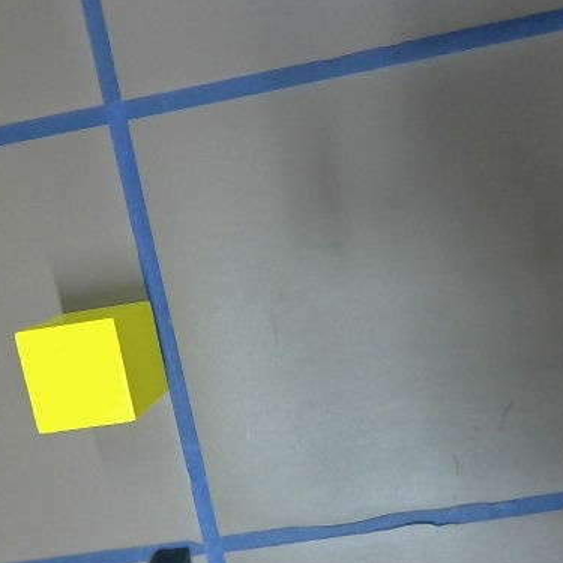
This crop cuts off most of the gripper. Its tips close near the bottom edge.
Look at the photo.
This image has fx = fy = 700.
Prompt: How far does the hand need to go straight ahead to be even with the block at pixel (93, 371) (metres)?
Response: Looks like 0.17 m.

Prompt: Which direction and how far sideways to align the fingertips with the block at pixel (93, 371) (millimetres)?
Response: Approximately 133 mm to the left.

